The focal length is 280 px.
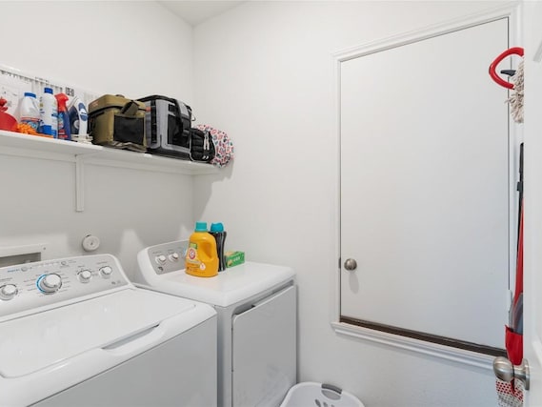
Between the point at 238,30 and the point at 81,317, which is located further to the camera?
the point at 238,30

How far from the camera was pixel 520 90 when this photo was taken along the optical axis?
87 centimetres

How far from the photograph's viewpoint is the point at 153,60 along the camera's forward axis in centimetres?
193

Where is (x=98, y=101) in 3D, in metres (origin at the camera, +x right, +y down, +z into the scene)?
(-0.86, -0.51, 1.38)

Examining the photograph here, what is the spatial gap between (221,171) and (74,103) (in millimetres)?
971

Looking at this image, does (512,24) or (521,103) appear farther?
(512,24)

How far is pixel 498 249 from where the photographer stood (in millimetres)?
1260

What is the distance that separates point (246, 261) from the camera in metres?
1.92

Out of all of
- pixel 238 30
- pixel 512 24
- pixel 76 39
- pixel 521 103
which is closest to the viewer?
pixel 521 103

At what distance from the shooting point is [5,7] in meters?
1.25

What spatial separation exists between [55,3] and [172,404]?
1.92 metres

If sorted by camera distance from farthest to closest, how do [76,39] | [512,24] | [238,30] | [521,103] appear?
[238,30]
[76,39]
[512,24]
[521,103]

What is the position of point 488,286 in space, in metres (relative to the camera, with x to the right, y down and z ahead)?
(0.98, 0.37, 1.28)

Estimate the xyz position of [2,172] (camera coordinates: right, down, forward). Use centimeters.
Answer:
(-122, -14, 125)

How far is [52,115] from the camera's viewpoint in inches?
49.1

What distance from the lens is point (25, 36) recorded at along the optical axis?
1320 mm

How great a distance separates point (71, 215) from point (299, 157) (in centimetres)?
133

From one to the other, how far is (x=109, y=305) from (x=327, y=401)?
133 cm

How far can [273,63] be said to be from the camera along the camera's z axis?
6.08 ft

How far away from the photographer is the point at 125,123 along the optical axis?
1371 millimetres

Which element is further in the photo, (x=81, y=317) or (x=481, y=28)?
(x=481, y=28)

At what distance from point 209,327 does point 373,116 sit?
1.33 m

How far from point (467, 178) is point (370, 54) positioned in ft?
2.71
